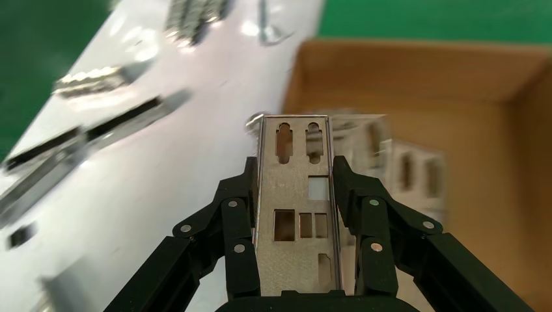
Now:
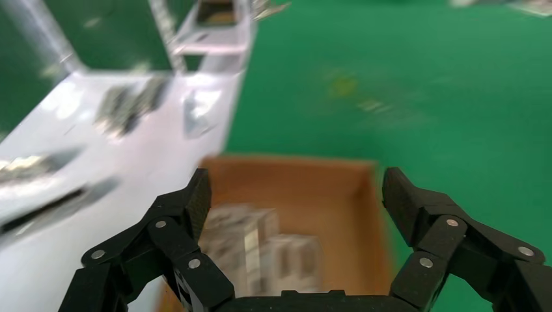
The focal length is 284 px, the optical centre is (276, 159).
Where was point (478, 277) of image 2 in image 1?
on the gripper
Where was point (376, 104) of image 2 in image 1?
out of view
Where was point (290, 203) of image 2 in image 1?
[404, 110]
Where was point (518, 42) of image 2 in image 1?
out of view
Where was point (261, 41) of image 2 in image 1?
out of view
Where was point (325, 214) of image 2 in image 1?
[452, 125]
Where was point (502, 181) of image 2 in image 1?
out of view
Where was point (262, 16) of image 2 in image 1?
out of view
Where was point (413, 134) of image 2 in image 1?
out of view
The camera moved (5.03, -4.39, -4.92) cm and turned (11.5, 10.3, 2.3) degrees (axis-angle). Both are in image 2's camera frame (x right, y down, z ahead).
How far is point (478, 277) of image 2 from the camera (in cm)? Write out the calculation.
Match in image 1: it moves with the camera, so can't triangulate
Depth ≈ 10.0 cm
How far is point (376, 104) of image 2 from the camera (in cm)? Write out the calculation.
Match in image 1: out of view, so can't triangulate
Depth ≈ 43.2 cm
